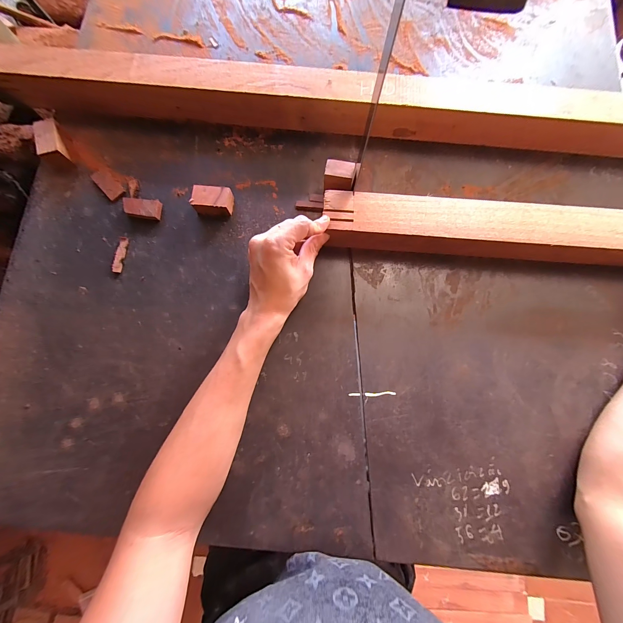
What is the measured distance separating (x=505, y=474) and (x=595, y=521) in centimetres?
7.5

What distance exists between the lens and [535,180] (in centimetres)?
38.8

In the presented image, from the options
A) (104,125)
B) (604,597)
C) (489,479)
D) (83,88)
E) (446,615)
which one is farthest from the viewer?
(446,615)

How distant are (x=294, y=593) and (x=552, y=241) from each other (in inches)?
18.13

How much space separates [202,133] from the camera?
402 millimetres

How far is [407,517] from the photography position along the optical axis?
309mm

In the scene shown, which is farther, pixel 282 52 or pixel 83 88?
pixel 282 52

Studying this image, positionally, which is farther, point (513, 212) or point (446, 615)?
point (446, 615)

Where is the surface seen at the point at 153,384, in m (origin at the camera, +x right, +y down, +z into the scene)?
(-0.198, 0.091, 0.333)

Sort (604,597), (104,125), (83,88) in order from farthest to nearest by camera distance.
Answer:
1. (104,125)
2. (83,88)
3. (604,597)

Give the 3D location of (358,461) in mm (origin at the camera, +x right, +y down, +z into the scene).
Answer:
(57, 181, 321)

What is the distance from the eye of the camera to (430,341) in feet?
1.135

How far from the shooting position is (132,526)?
24.0 centimetres

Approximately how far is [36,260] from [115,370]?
0.639 feet

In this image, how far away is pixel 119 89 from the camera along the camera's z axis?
366 millimetres

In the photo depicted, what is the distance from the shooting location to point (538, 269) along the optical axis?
36.3cm

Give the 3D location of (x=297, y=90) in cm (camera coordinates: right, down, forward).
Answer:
(-1.9, -29.0, 34.9)

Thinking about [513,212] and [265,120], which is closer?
[513,212]

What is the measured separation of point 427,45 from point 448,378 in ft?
1.713

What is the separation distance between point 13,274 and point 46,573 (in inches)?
51.04

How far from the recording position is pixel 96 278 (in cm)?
35.9

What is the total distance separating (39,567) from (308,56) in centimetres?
171.8

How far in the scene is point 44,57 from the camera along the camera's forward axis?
353mm
